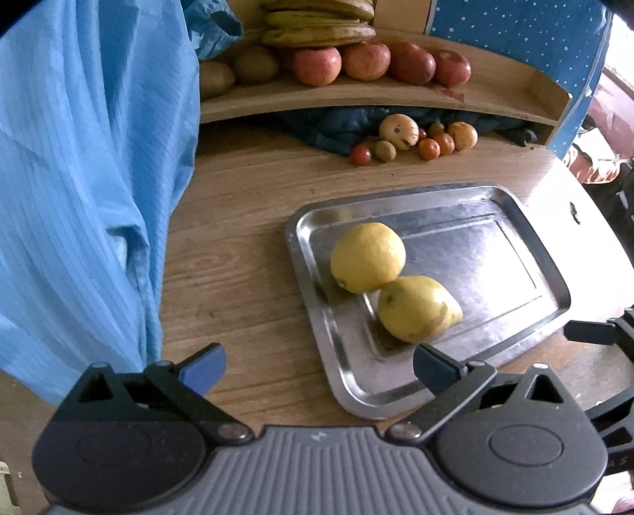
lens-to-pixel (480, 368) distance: 85 mm.
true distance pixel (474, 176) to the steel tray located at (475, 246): 126 mm.
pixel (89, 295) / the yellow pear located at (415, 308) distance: 223 mm.
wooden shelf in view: Yep.
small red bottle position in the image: Not visible.
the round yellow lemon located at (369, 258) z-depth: 222 mm.
